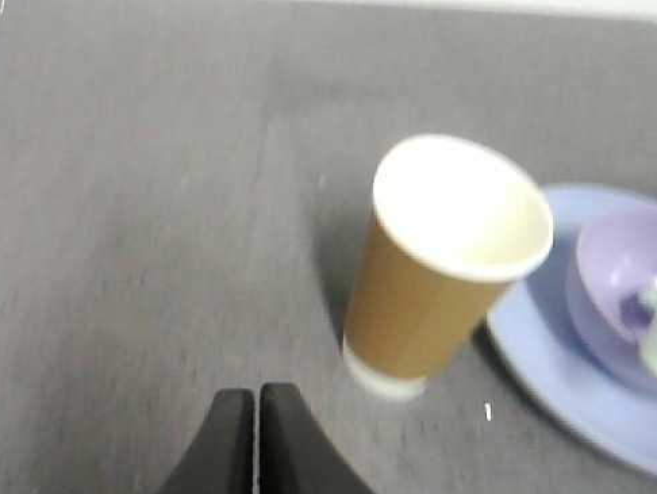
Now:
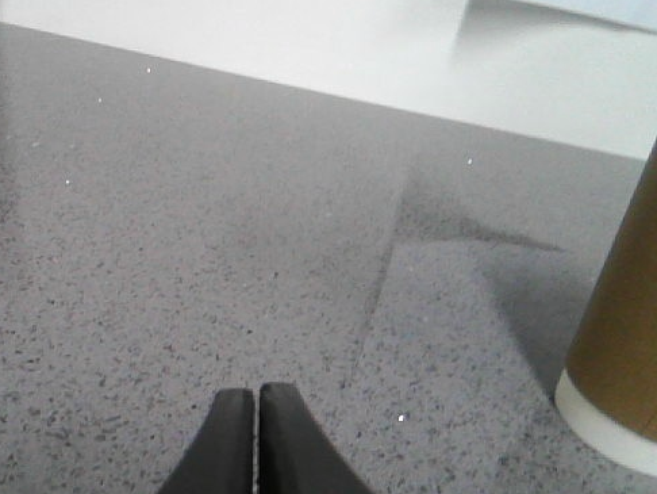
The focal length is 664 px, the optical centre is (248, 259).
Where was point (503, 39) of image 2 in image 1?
out of view
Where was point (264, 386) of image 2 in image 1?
on the gripper
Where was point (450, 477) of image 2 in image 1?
hidden
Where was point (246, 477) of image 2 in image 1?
on the gripper
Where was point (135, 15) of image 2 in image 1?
out of view
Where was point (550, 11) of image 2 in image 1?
out of view
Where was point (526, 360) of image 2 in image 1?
[328, 310]
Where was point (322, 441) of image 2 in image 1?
on the gripper
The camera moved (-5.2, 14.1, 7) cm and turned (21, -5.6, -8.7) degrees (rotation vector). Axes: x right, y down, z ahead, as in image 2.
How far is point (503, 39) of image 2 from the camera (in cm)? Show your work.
Same point in image 1: out of view, so can't triangulate
Estimated depth ~ 61.0 cm
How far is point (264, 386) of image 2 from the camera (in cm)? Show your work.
Same point in image 1: it moves with the camera, so can't triangulate
Estimated depth ~ 11.9 cm
